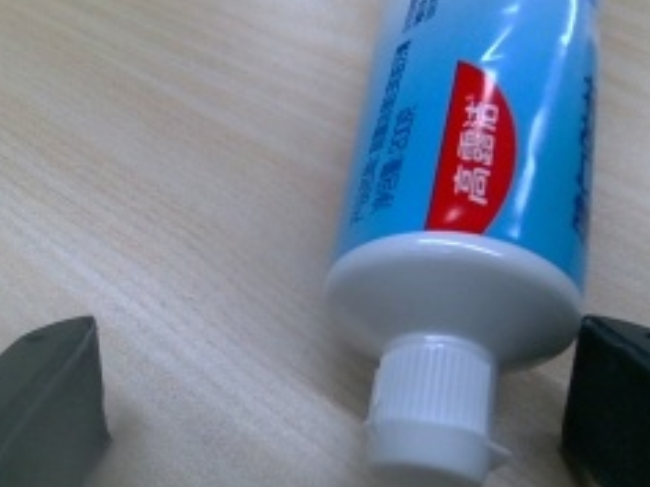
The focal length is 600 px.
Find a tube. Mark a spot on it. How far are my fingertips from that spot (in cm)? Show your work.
Where the fingertips would meet: pixel (327, 350), depth ≈ 11.2 cm
Tube: pixel (458, 273), depth ≈ 7.8 cm
Ahead = object depth − fingertip depth = 7.8 − 11.2 = -3.4 cm
Right of the fingertips ≈ 1.4 cm
Down from the fingertips ≈ -1.2 cm
Straight-line distance = √(ahead² + right² + down²) = √((-3.4)² + 1.4² + (-1.2)²) = 3.9 cm
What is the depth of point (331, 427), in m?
0.10
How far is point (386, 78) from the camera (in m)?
0.11
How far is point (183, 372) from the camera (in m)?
0.11
